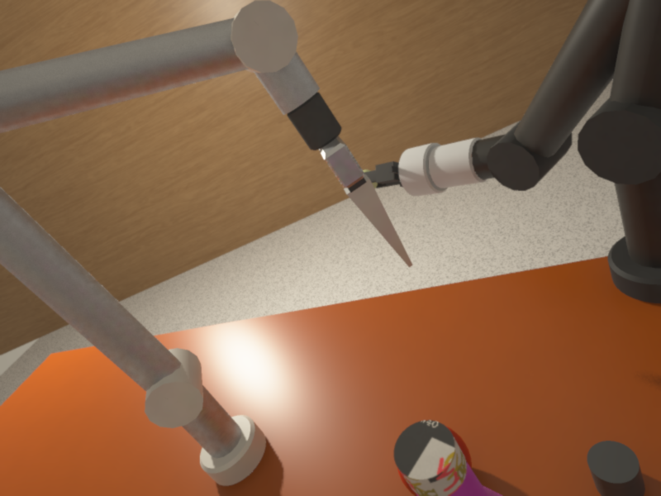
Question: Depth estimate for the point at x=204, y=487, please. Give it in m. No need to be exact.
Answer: Around 0.57 metres

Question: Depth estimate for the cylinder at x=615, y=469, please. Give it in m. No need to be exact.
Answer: Around 0.35 metres

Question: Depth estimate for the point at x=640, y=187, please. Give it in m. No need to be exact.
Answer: Around 0.43 metres

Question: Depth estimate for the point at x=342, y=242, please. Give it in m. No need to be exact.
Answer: Around 2.98 metres

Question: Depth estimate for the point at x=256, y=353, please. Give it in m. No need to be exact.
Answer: Around 0.76 metres

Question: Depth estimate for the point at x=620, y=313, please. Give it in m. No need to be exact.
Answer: Around 0.50 metres

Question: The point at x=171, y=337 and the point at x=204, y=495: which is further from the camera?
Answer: The point at x=171, y=337

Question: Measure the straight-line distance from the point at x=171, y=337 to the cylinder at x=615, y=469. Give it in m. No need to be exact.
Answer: Around 0.81 metres

